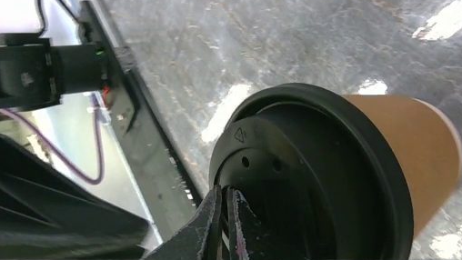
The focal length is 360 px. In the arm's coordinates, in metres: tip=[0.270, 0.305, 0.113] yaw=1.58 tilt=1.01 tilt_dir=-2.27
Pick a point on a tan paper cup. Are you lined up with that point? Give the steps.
Tan paper cup: pixel (425, 141)
Where the gripper would land if lowered straight down: (225, 198)
Offset right in the picture ≈ 0.055 m
Offset up in the picture ≈ 0.026 m
Picture right, in the arm's axes = (cos(yaw), sin(yaw)) = (cos(1.58), sin(1.58)) = (-0.009, 1.000)
Picture up, in the arm's axes = (-sin(yaw), cos(yaw)) = (-1.000, -0.009)
Move = offset right × picture right + offset up × picture up = 0.055 × (-0.009, 1.000) + 0.026 × (-1.000, -0.009) = (-0.026, 0.055) m
Target = tip + move = (0.270, 0.305) + (-0.026, 0.055) = (0.244, 0.360) m
Distance to move = √((-0.026)² + 0.055²) = 0.061 m
Lined up (within 0.02 m)? 0.061 ≥ 0.02, so no
